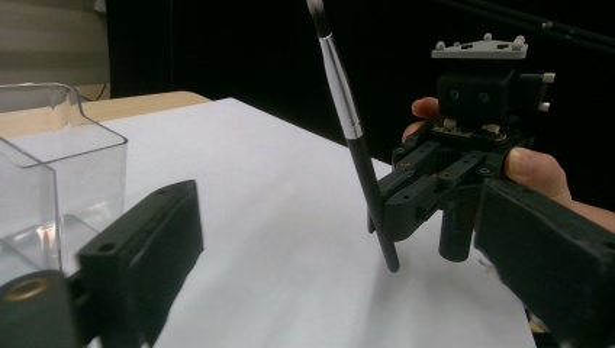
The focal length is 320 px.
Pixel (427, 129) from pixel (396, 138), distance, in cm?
roughly 86.2 cm
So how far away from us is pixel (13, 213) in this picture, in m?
roughly 0.144 m
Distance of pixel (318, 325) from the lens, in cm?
roughly 21.7 cm
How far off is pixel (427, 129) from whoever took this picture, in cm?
roughly 22.5 cm
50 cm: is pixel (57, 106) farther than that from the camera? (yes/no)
no
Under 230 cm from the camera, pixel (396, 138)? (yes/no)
yes
